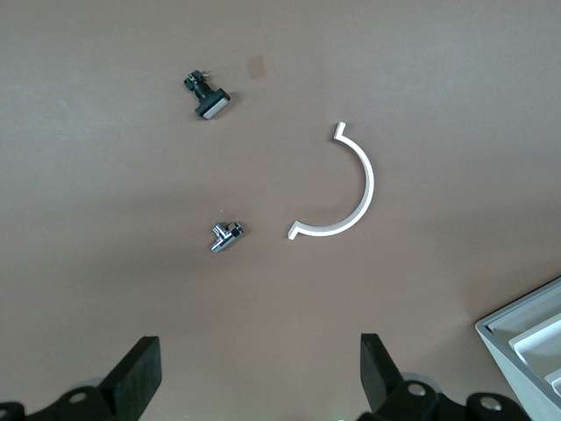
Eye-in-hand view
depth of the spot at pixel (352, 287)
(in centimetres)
58.0 cm, roughly.

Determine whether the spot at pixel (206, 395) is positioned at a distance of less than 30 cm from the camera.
No

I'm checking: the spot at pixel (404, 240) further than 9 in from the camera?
Yes

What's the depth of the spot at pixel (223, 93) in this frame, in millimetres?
Depth: 487 mm.

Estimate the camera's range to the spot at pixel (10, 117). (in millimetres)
Estimated at 515 mm.

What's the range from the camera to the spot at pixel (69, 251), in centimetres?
The spot at pixel (69, 251) sits about 56.6 cm away.

